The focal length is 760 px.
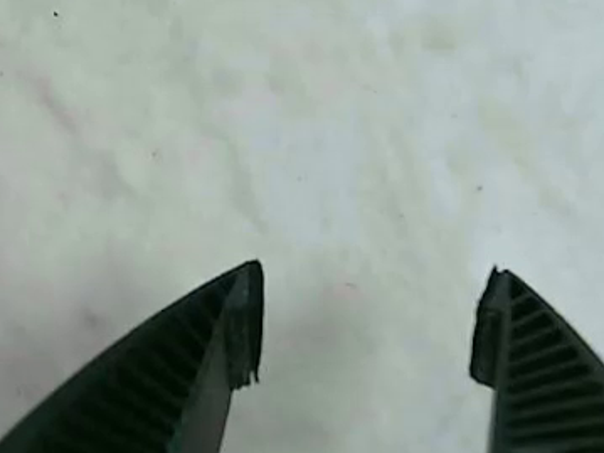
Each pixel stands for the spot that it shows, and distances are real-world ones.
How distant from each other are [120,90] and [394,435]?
120 mm

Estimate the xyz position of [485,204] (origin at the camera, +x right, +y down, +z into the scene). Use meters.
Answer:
(0.051, -0.006, 0.210)

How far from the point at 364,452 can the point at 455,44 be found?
0.393ft

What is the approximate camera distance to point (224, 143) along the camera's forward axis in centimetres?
21.4

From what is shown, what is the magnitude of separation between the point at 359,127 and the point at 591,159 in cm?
6.7

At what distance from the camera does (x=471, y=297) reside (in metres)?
0.199

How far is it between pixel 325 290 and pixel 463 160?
0.055 metres

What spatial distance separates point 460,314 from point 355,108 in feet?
0.216

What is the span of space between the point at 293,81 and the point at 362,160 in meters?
0.032

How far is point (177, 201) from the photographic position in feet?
0.680

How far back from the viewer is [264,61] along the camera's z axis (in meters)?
0.223

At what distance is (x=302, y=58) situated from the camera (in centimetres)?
22.3

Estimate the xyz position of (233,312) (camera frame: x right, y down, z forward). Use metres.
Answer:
(-0.011, 0.014, 0.124)

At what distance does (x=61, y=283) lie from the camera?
200 millimetres

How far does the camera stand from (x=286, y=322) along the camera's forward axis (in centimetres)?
19.8

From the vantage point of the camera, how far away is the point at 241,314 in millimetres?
125

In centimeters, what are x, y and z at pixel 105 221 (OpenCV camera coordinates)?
(-5.3, -0.1, 20.5)

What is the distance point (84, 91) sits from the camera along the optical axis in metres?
0.213
